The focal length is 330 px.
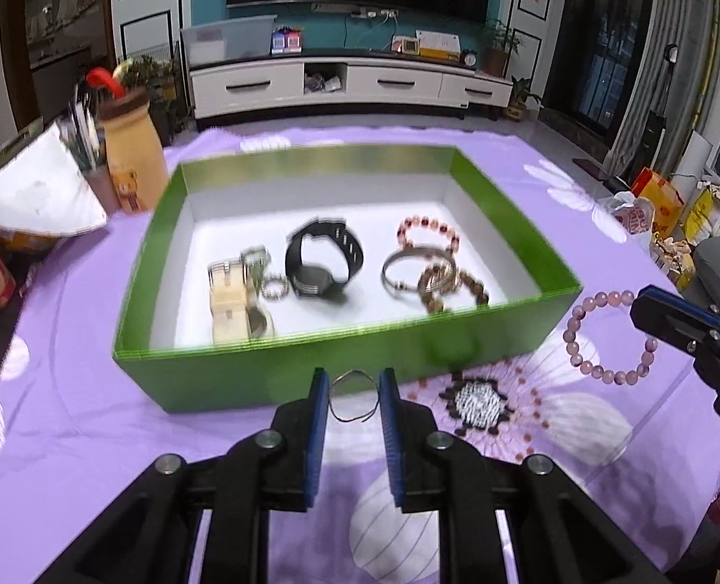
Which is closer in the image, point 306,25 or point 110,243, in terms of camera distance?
point 110,243

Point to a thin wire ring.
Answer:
(353, 397)

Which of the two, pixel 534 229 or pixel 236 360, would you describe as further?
pixel 534 229

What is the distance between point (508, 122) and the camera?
7.027 ft

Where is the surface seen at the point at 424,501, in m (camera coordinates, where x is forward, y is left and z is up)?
(0.066, -0.016, -0.050)

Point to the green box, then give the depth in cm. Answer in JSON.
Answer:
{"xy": [299, 367], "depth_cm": 16.0}

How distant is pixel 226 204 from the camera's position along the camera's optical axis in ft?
0.976

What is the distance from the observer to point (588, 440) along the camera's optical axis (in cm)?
18.4

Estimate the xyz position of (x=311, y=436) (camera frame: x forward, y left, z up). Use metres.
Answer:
(0.083, 0.013, -0.039)

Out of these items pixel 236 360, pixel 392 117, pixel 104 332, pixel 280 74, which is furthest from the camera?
pixel 392 117

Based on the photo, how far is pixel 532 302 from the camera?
0.172m

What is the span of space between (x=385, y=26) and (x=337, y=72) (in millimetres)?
517

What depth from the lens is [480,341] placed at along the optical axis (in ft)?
0.624

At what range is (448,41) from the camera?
1714mm

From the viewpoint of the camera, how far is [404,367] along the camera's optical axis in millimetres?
189

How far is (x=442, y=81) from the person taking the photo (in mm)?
1698

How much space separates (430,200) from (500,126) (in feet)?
7.114

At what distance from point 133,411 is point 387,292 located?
8.33 inches

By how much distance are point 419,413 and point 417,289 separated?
17.5 cm
